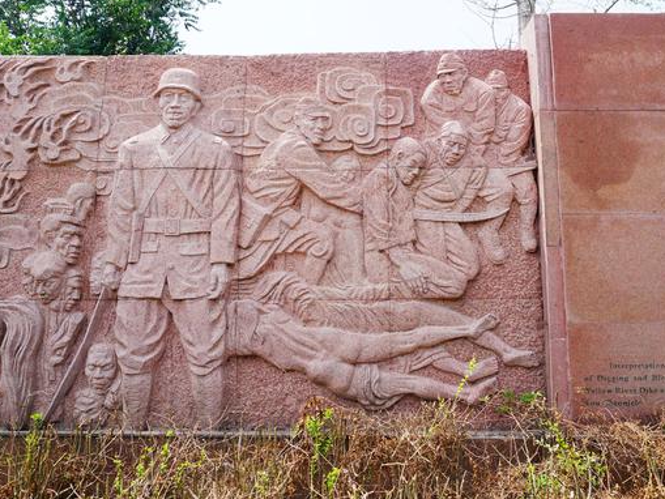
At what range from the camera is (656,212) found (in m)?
4.55

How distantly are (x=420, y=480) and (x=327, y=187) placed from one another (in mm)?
2240

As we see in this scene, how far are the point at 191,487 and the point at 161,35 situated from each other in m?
9.82

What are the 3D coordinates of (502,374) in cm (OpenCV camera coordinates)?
(125, 91, 462)

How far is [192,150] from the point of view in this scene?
4942mm

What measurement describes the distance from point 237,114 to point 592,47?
280 centimetres

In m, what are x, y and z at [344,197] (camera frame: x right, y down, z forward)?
(0.09, -0.39, 4.87)

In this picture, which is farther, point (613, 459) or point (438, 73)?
point (438, 73)

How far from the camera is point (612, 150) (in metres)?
4.64

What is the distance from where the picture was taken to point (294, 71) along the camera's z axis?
16.9 feet

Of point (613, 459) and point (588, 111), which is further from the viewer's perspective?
point (588, 111)

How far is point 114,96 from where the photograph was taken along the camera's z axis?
17.1ft

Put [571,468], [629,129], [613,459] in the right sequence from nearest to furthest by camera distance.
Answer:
[571,468] < [613,459] < [629,129]

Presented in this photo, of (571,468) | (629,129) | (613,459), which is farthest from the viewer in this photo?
(629,129)

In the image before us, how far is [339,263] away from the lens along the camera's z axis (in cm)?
483

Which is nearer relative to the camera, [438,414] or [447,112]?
[438,414]

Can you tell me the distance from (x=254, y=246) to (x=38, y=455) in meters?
2.02

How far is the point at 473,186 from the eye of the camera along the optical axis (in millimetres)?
4848

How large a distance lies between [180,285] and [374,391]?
1.61 m

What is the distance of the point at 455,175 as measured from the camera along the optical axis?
488 centimetres

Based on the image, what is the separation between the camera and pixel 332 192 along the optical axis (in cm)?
487

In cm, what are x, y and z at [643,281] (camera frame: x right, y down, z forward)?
(223, 23, 448)

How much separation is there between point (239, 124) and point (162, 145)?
0.61 meters
